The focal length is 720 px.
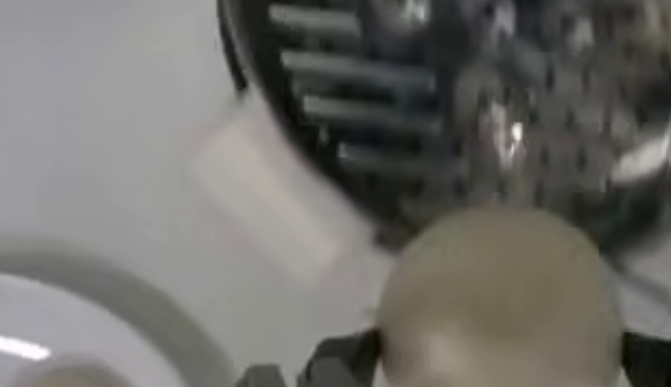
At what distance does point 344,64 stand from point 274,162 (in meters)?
0.148

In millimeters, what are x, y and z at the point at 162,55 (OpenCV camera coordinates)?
(-115, -95, 518)

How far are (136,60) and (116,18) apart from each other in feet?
0.100

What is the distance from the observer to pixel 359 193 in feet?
1.295

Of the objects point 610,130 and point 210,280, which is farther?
point 210,280

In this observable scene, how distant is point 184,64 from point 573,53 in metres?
0.268

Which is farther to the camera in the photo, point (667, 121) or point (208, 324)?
point (208, 324)

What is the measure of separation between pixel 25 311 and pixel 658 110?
0.418 metres

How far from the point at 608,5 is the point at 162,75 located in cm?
30.2

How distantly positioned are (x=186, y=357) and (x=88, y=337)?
6.3 centimetres

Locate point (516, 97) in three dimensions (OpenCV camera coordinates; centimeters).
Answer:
(10.5, -5.6, 40.4)

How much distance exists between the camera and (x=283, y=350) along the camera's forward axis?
52.3cm

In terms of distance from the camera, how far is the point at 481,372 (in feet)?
0.713

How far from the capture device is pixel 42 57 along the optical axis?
0.509 meters

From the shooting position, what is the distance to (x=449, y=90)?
1.313 ft

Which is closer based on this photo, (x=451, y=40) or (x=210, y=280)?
(x=451, y=40)

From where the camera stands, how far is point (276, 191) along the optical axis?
20.64 inches

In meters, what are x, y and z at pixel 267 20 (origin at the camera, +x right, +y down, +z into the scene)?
(-0.034, -0.090, 0.382)

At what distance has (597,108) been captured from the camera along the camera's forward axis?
1.333ft

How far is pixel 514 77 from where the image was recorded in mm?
403

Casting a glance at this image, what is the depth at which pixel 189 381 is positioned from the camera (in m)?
0.517
